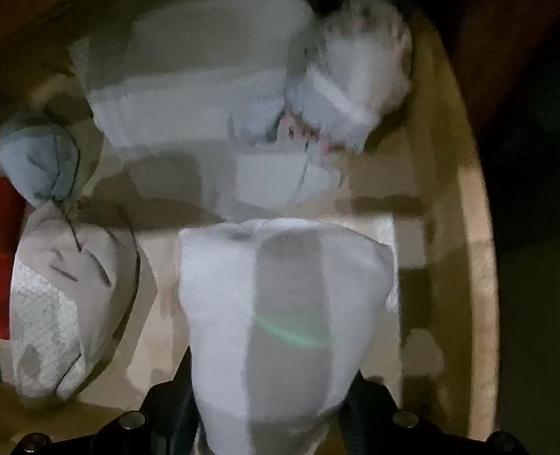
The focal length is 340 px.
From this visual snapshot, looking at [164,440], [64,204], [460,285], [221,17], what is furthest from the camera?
[64,204]

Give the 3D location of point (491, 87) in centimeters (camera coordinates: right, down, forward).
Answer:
(10.6, -7.4, 14.1)

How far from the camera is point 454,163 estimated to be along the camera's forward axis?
12.0 cm

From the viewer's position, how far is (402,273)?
176mm

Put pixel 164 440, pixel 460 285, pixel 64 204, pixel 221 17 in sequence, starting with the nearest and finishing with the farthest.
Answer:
pixel 164 440, pixel 460 285, pixel 221 17, pixel 64 204

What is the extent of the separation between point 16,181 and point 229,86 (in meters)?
0.179

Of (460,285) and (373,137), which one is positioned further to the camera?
(373,137)

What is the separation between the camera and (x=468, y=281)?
0.113 meters

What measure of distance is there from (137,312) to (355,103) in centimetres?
17.5

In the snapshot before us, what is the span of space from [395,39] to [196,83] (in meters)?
0.102

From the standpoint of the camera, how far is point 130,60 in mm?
155

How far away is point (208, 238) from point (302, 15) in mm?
139

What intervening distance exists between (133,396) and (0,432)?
0.108 m

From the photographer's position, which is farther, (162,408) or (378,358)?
(378,358)

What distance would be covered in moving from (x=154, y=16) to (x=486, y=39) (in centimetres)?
15.7

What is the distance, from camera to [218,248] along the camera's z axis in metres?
0.090

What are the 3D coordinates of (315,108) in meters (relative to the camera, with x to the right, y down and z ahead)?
(0.017, -0.058, 0.158)

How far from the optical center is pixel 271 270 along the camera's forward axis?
0.088 meters

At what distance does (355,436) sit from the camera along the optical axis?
7.5 centimetres

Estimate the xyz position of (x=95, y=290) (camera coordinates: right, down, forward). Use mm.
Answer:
(-106, 34, 175)

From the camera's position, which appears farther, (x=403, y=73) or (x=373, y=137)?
(x=373, y=137)

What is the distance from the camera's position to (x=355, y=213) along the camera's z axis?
18.7cm

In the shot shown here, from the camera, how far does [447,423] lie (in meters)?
0.124
